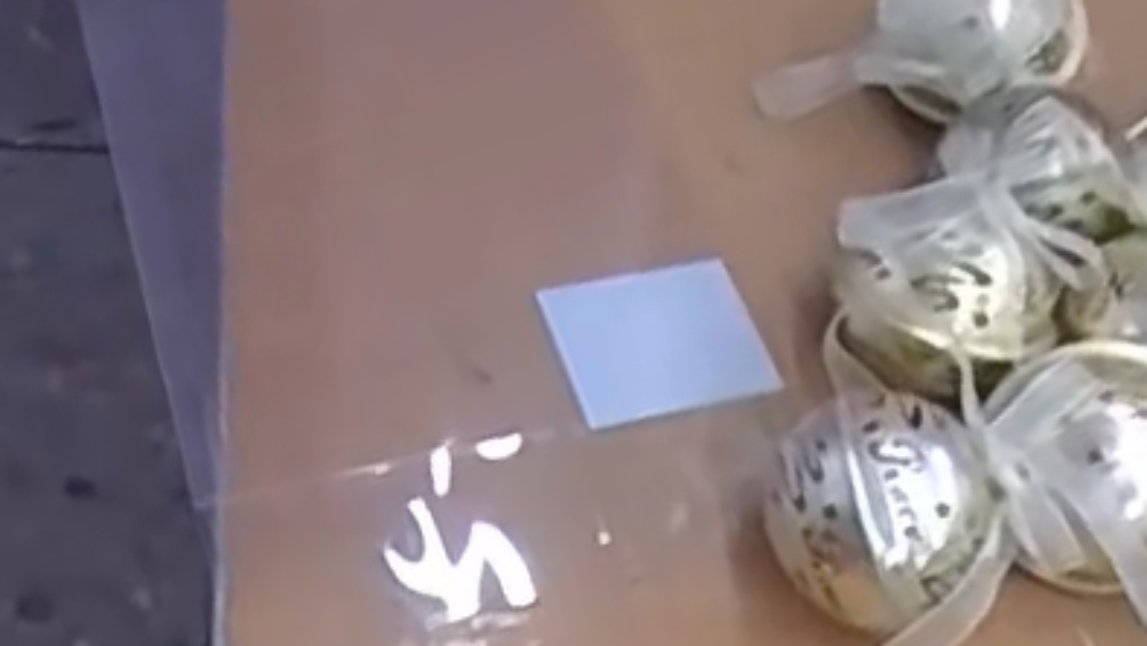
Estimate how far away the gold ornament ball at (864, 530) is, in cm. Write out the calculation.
Edge pixels: (878, 390), (878, 641)
Actual size ~ 5.9 cm
Size in the image = 641 - 390 = 251 px
Focal length ~ 1680 px
Depth = focal length * actual size / size in the image = 1680 * 5.9 / 251 = 39.5 cm
